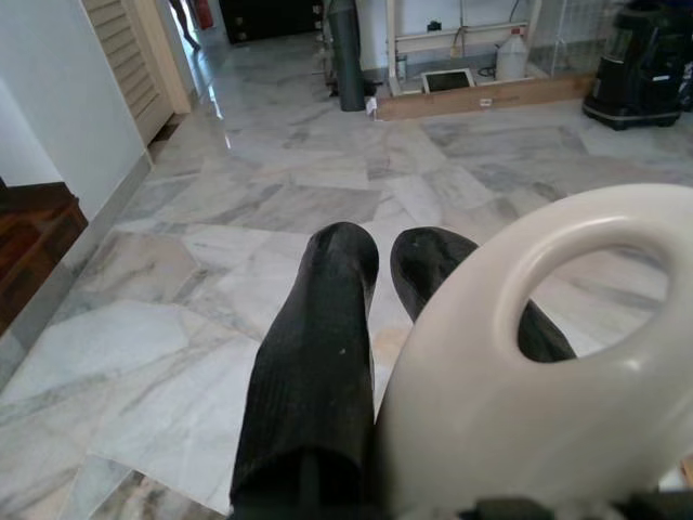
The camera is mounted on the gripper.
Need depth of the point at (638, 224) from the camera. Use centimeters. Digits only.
7.4

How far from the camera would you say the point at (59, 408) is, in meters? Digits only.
1.009

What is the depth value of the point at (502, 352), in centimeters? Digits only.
7.7

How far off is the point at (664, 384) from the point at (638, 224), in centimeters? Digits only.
2.7

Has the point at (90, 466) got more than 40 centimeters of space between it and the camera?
yes

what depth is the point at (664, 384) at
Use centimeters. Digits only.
6.2

